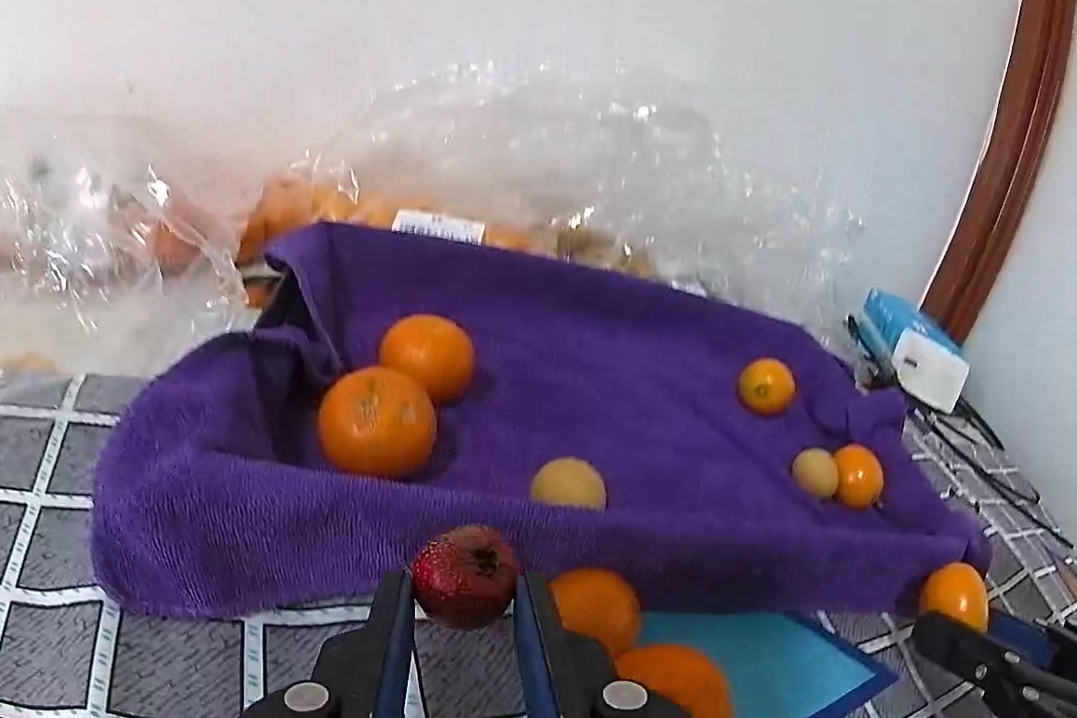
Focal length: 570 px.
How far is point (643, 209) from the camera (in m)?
0.382
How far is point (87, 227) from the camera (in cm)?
22.8
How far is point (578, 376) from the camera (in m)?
0.285
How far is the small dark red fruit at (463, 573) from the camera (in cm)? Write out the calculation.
Real size ≈ 2.1 cm
Endpoints: (444, 534), (488, 623)
Apparent size = √((488 - 444)² + (623 - 534)²) = 99 px
Distance = focal length · real size / apparent size = 570 · 2.1 / 99 = 12.1 cm
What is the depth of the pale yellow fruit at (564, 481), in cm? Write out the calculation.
Real size ≈ 2.4 cm
Endpoints: (532, 478), (605, 485)
Apparent size = √((605 - 532)² + (485 - 478)²) = 73 px
Distance = focal length · real size / apparent size = 570 · 2.4 / 73 = 18.7 cm
